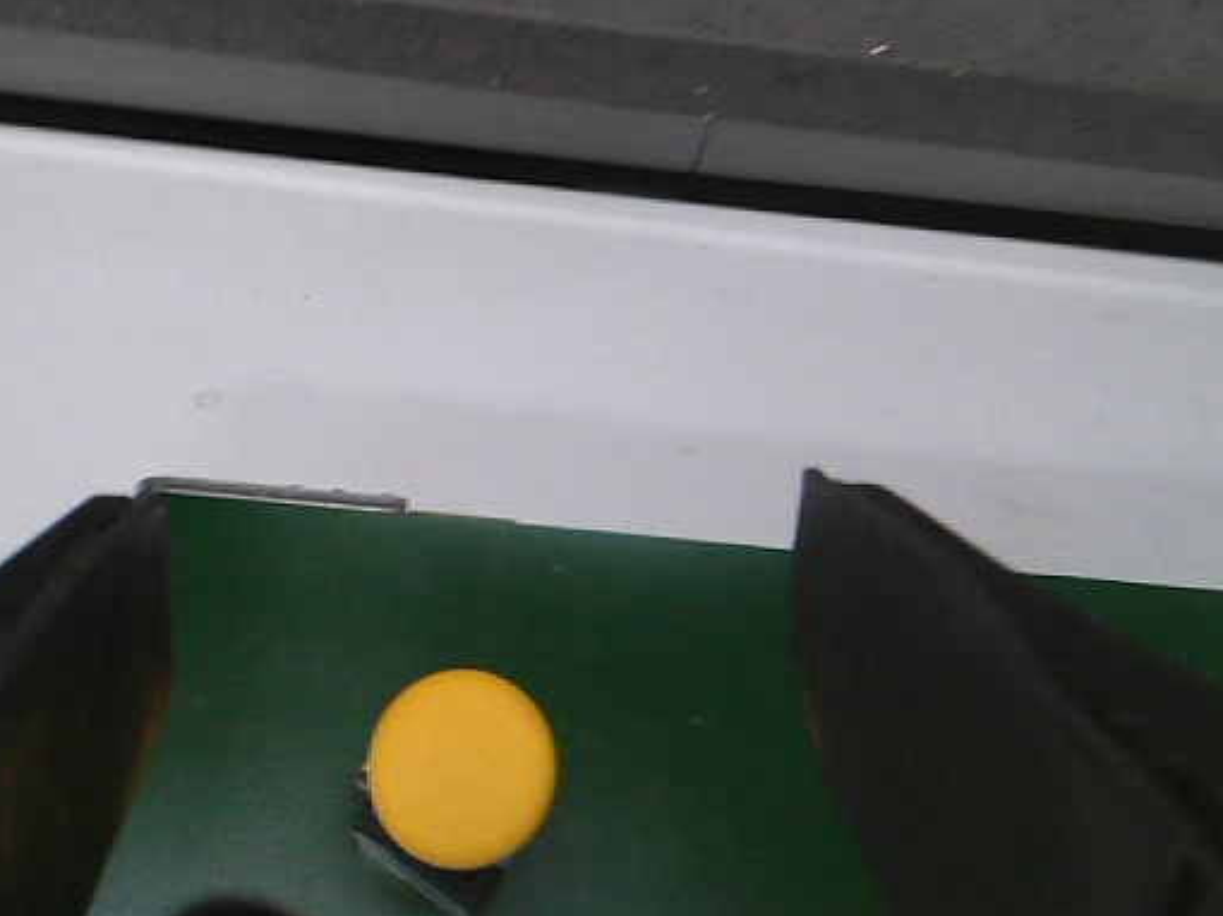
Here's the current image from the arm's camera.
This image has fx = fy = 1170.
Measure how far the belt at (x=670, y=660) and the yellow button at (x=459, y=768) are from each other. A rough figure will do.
4 inches

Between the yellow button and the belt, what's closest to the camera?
the yellow button

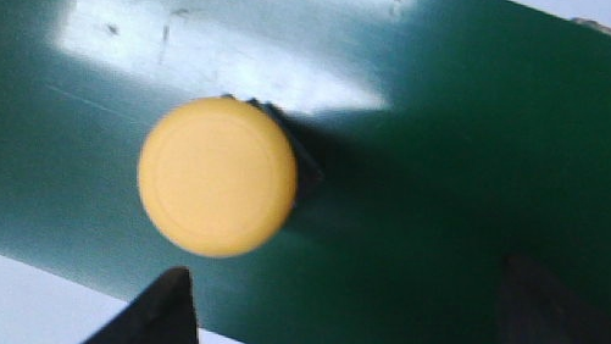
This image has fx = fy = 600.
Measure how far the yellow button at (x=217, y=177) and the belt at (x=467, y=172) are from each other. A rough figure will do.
4 inches

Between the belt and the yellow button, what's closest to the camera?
the yellow button

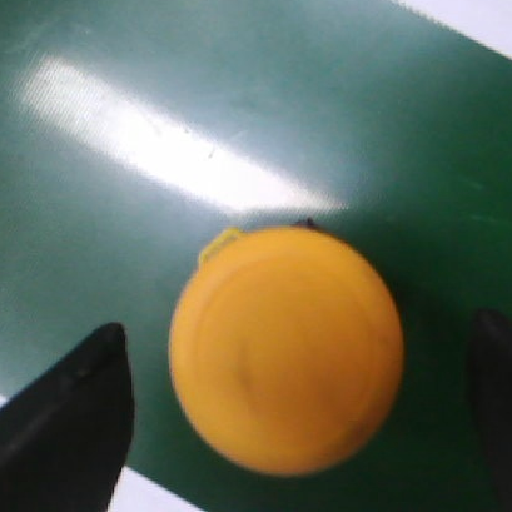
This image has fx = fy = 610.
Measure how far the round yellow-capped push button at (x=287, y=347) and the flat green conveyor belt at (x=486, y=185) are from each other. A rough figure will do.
4 inches

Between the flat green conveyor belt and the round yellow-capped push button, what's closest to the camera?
the round yellow-capped push button

